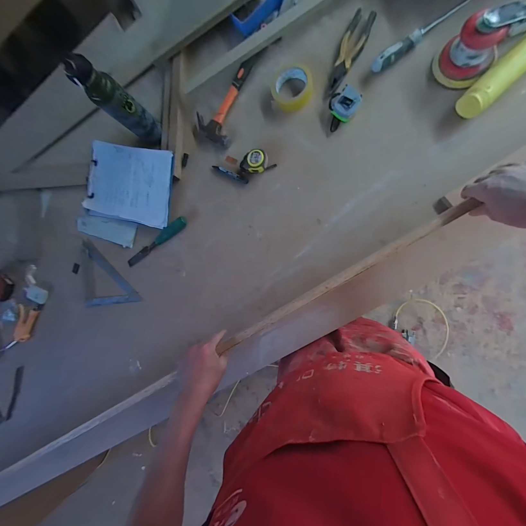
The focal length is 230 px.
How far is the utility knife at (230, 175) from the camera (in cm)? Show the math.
Opposite edges: (211, 168), (248, 180)
Actual size across the line of sight ≈ 10.4 cm
Size in pixels = √((248 − 211)² + (180 − 168)²) = 39 px
Depth = focal length × actual size ÷ size in pixels = 230 × 10.4 ÷ 39 = 61.3 cm
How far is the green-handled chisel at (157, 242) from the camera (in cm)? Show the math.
Opposite edges: (127, 262), (186, 219)
Actual size across the line of sight ≈ 21.0 cm
Size in pixels = √((186 − 127)² + (262 − 219)²) = 73 px
Depth = focal length × actual size ÷ size in pixels = 230 × 21.0 ÷ 73 = 66.2 cm
